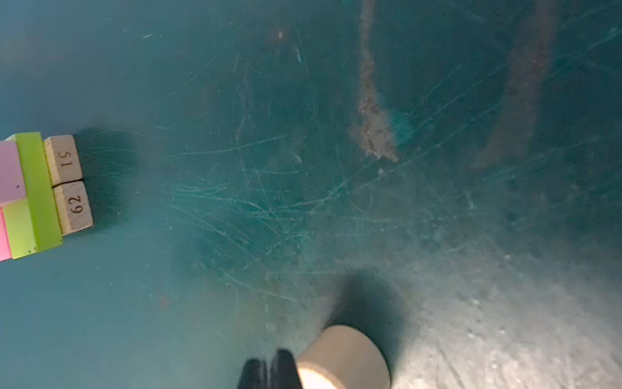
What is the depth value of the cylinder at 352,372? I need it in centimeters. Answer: 15.2 cm
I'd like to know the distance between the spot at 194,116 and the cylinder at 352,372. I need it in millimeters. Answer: 113 mm
